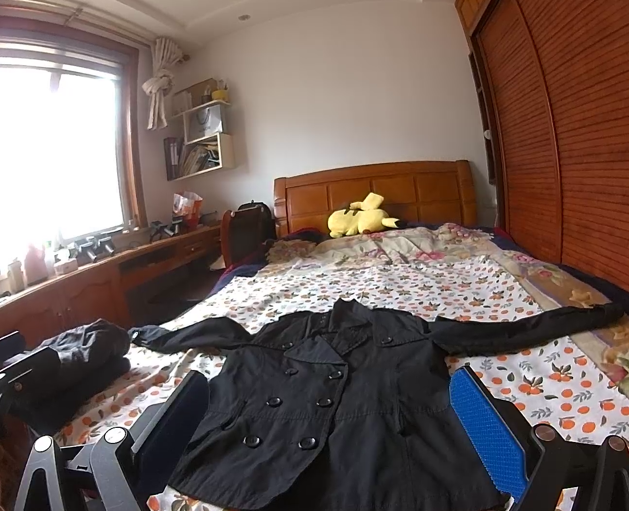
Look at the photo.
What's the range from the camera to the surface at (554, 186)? Approx. 93.5 cm
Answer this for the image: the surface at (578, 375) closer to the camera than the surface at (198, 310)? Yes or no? Yes
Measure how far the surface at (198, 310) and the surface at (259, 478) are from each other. Approx. 91.8 cm
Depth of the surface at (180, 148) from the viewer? Approx. 229.8 cm
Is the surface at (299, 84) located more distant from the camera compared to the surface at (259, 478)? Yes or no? Yes
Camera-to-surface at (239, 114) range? Approx. 233.2 cm
